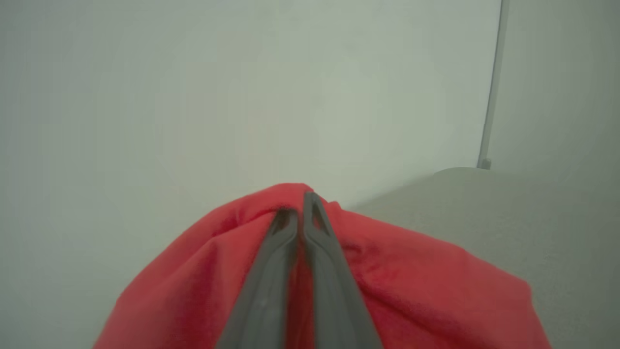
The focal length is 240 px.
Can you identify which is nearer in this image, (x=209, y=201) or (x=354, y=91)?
(x=209, y=201)

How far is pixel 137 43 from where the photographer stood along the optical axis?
0.290 m

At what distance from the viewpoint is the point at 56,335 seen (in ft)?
1.121

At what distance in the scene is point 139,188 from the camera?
0.347 metres

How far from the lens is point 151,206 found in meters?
0.363

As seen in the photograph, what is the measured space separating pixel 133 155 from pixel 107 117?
0.056m

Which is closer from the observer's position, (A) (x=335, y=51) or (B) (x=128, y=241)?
(B) (x=128, y=241)

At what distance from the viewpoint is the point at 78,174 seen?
11.86 inches

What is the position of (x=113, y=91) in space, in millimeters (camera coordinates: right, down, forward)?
(-253, -128, 295)

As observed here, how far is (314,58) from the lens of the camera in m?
0.423

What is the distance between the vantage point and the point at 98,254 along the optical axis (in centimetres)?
34.2

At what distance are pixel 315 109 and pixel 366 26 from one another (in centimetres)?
19.2

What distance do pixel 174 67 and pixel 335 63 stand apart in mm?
278

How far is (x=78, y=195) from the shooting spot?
30.8cm

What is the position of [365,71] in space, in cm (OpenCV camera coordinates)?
(11.4, -25.1, 49.5)

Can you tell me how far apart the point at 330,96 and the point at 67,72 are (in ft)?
1.278

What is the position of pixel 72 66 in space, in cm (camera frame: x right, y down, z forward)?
(-28.1, -14.8, 26.4)

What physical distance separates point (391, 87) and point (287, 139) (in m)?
0.294

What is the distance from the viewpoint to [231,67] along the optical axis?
0.360 m

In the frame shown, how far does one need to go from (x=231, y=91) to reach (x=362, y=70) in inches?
10.80

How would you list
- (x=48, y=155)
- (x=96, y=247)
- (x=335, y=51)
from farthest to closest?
1. (x=335, y=51)
2. (x=96, y=247)
3. (x=48, y=155)

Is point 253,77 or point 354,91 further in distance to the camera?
point 354,91

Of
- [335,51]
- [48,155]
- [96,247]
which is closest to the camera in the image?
[48,155]
